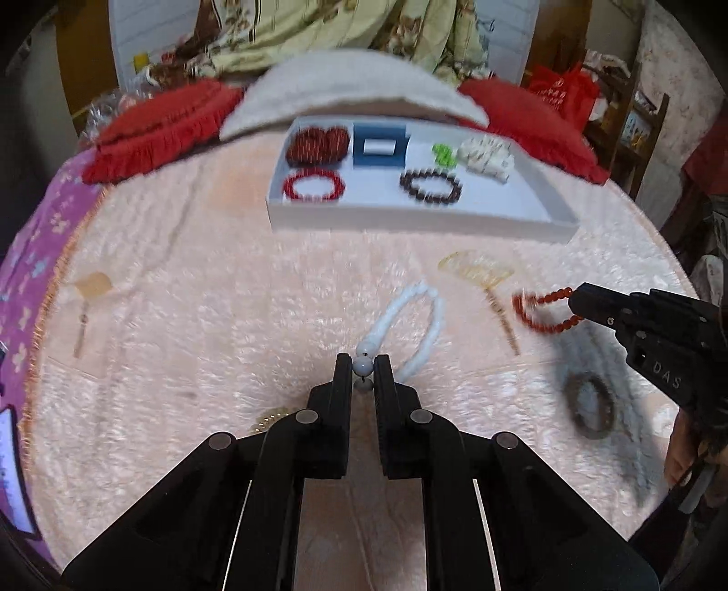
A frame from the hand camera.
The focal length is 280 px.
Query: In terms of distance from the camera, does the white pillow located at x=351, y=87 exceed the yellow fan-shaped pendant located at x=476, y=273?
Result: yes
Query: Guess how far the white tray located at x=410, y=223 is from the lens.
Result: 24.0 cm
Query: How far does the camera sit from the spot at pixel x=476, y=161?
Result: 31.0 cm
Query: Depth to the spot at pixel x=199, y=414, please.
Result: 14.7 cm
Query: Compute the depth of the spot at pixel x=240, y=374 in camera coordinates.
Result: 16.5 cm
Query: Estimate how far the yellow fan-shaped pendant located at x=476, y=273 lies from the white pillow located at x=351, y=87 in the physical scene.
Result: 33.1 cm
Query: Between the white tray located at x=410, y=223 and the spot at pixel x=208, y=137, how far is it?
Result: 33.7 cm
Query: Judging by depth only, is the spot at pixel x=331, y=430 nearer to the viewer than the spot at pixel x=270, y=154?
Result: yes
